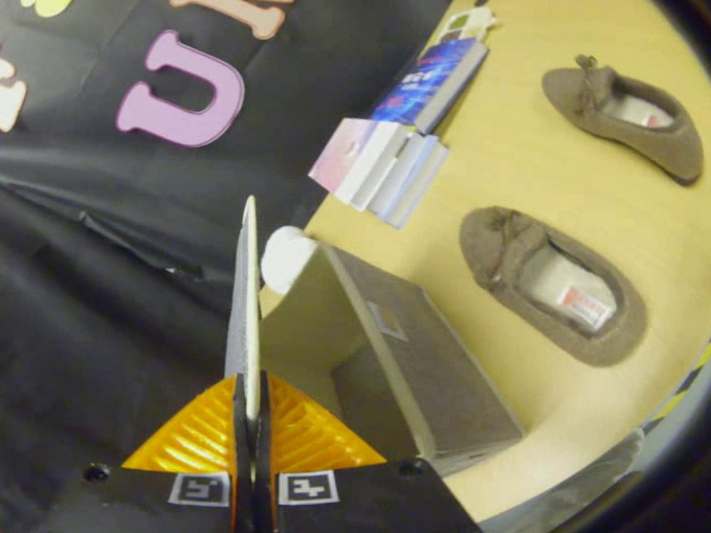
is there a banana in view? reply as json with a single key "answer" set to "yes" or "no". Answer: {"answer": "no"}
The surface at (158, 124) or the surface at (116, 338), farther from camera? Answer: The surface at (158, 124)
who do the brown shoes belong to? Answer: i can't tell who owns them from a photo.
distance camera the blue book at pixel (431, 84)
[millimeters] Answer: 516 mm
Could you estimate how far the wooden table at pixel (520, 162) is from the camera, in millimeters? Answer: 389 mm
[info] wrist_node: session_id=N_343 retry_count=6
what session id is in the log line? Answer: the session id is N_343.
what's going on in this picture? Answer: a gripper with orange fingers is holding a thin, pale-edged object near a table with a pair of brown shoes, an open grey box and some books or boxes, next to a black covering with colourful letters on it.
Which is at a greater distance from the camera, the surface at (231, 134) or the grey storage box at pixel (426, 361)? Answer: The surface at (231, 134)
